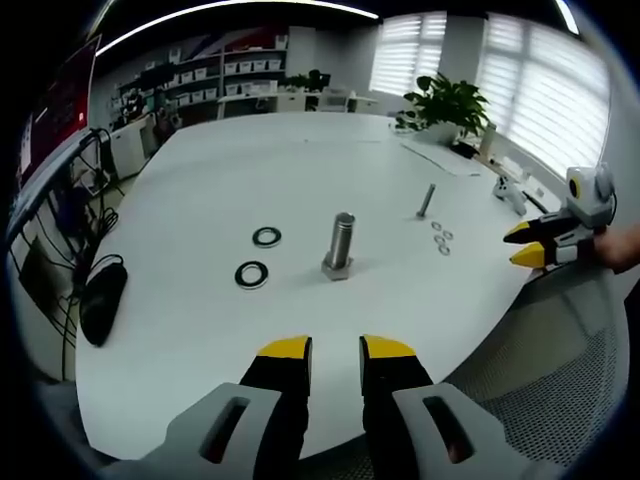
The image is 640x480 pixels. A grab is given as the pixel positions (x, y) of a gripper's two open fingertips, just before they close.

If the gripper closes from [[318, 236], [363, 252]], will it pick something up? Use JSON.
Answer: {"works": true}

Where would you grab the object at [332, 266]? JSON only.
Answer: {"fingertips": [[319, 242], [360, 250]]}

